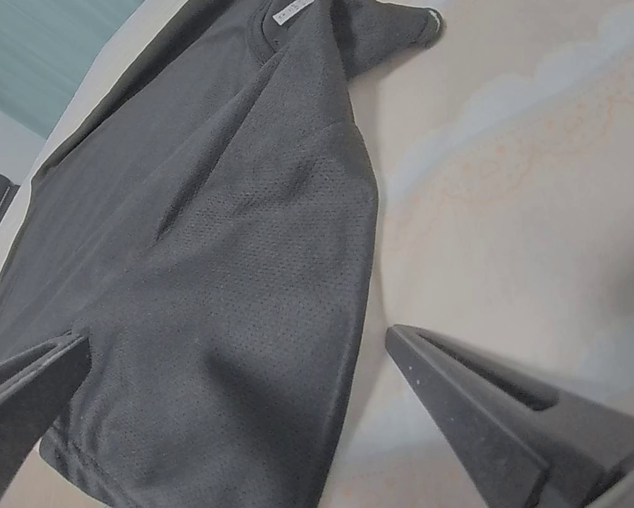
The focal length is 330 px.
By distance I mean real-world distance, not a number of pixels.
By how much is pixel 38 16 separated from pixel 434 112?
2.223 metres

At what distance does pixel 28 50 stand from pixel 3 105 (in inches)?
25.61

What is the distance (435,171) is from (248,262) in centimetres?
6.9

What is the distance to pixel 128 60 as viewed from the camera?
1.518 ft

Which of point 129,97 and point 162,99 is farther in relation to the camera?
point 129,97

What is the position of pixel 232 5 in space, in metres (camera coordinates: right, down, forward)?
(-0.069, -0.229, 0.241)

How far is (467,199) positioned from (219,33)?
0.834 feet

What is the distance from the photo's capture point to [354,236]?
0.350 feet

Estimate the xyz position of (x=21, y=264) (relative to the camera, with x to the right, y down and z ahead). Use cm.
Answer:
(-37.8, 3.4, 32.2)

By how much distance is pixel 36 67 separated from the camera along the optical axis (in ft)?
4.464

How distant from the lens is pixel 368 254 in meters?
0.104

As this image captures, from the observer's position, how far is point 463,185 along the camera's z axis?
9.5cm

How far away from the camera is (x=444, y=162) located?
101 mm

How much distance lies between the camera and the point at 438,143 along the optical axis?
104 mm

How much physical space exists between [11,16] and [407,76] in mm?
2318

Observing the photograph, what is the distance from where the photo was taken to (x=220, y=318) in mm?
112

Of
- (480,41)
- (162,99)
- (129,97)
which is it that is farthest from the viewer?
(129,97)

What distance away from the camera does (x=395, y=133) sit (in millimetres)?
114

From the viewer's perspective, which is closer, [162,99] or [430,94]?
[430,94]

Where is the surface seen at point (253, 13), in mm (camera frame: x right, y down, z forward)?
(-41, -183, 206)

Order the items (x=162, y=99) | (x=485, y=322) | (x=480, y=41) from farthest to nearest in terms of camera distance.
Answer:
(x=162, y=99) > (x=480, y=41) > (x=485, y=322)

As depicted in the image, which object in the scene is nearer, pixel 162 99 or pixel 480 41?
pixel 480 41

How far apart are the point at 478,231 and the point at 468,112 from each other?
1.62 inches
